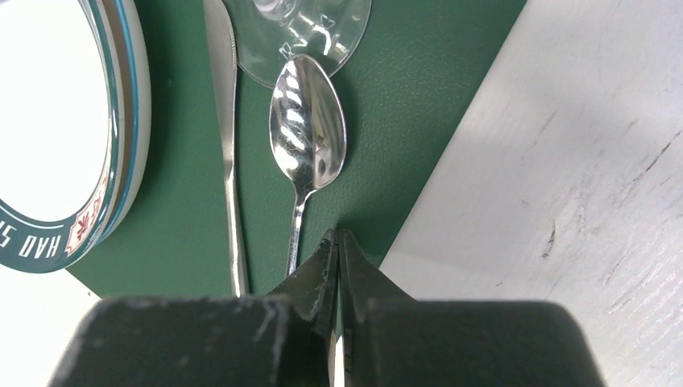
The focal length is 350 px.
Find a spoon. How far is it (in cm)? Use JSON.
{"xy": [307, 114], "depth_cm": 13.6}
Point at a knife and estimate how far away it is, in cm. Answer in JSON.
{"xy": [217, 18], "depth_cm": 15.1}
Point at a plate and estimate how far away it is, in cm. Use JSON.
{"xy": [60, 109], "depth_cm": 18.6}
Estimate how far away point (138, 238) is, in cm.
20.4
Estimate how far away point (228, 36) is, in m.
0.151
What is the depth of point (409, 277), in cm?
14.6
